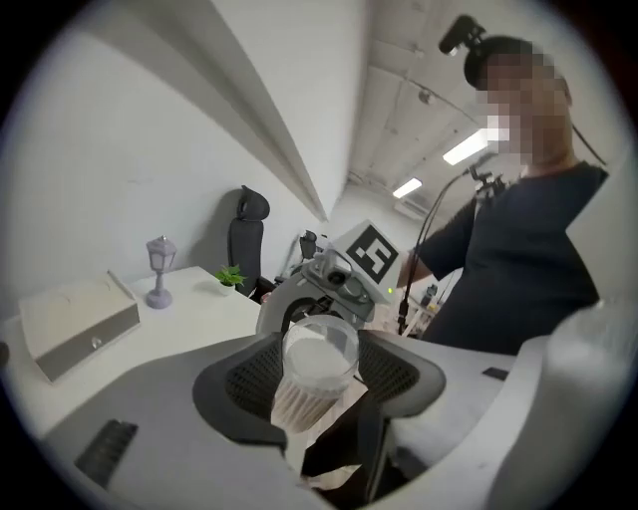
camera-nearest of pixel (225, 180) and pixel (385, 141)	pixel (225, 180)
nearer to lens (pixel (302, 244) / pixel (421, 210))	pixel (302, 244)
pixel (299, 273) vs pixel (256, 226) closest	pixel (299, 273)
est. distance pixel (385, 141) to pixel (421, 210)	2.28 m
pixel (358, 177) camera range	3.92 m
